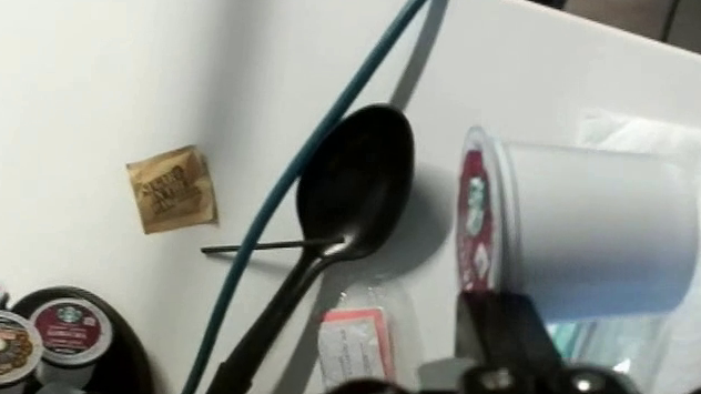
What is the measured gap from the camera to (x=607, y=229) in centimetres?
17.2

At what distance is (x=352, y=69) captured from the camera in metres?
0.491

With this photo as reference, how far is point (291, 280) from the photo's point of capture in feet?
1.592

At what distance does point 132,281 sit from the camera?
56.6 cm

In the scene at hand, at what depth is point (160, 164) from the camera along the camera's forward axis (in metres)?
0.550

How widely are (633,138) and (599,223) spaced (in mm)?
267

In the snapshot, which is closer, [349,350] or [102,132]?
[349,350]

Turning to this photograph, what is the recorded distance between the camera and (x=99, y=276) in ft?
1.901

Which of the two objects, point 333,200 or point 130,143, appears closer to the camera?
point 333,200

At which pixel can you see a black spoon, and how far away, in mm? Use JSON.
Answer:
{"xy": [355, 182], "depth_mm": 466}

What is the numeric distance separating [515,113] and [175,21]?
0.237 m

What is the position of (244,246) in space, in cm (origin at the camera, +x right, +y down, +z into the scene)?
(-6.3, 3.0, 48.5)

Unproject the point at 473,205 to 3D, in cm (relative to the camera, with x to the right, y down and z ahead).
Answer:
(2.8, 0.2, 18.7)

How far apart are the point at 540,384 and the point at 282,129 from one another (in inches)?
15.61

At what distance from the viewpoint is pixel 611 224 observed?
17.2 cm

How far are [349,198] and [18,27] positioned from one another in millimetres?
307

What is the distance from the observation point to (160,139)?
552mm

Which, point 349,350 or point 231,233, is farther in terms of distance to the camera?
point 231,233
